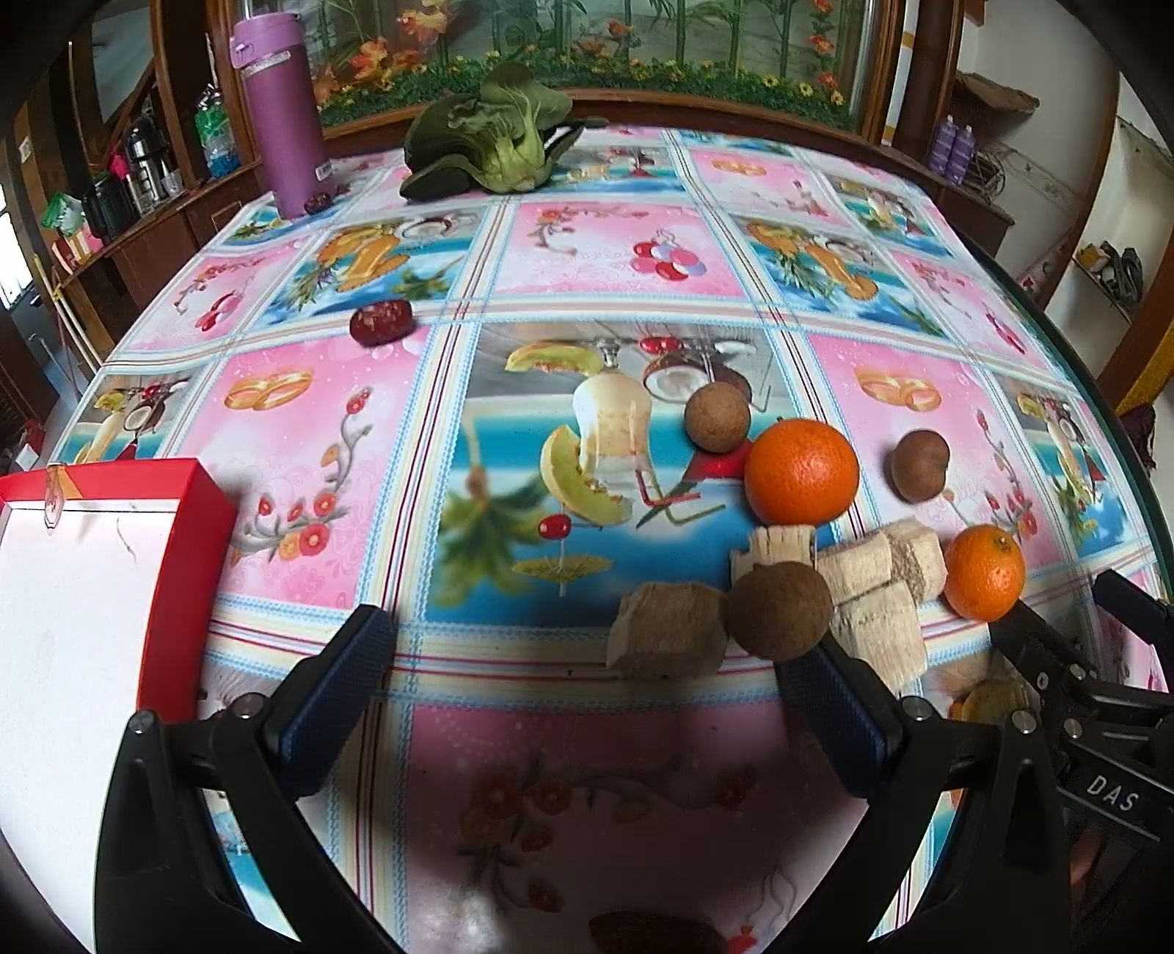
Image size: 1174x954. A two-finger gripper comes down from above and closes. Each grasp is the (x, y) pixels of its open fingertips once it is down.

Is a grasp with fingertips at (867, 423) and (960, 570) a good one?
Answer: No

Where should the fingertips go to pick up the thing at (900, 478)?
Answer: [[853, 469], [958, 489]]

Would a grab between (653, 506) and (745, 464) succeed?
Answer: No

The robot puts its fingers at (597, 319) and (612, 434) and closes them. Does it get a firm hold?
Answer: No

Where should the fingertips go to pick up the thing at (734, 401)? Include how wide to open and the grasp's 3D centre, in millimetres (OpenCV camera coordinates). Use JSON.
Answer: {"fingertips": [[651, 409], [775, 454]], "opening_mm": 44, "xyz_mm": [43, -17, 141]}

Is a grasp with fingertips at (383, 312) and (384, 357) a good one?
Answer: Yes

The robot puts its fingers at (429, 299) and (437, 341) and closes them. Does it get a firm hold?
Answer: No

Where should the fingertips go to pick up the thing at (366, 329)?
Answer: [[332, 352], [440, 315]]

